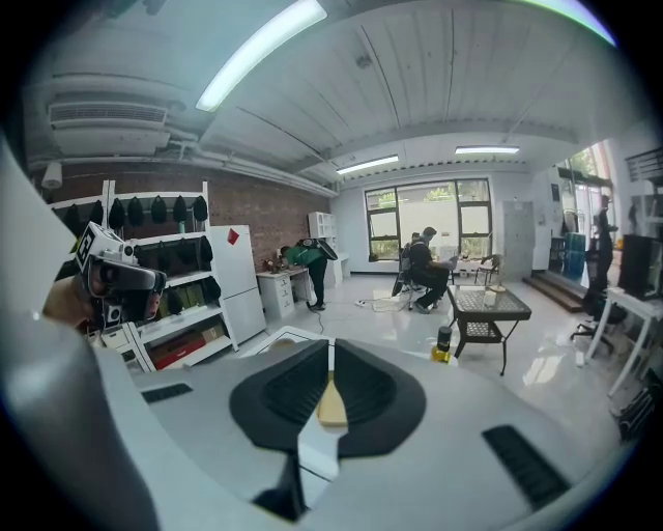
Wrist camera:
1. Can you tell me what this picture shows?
A fisheye view from a gripper shows a bright room with a brick wall, white shelves, a white fridge, a few people, tables and large windows.
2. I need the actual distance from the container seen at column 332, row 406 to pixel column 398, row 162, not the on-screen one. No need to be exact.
425 centimetres
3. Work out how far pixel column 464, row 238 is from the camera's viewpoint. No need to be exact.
327 centimetres
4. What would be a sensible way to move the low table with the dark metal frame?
Clear its top, then lift the frame
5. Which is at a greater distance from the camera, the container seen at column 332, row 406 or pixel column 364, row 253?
pixel column 364, row 253
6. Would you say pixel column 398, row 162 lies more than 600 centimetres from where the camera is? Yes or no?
no
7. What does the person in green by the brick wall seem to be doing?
Bending over a white desk
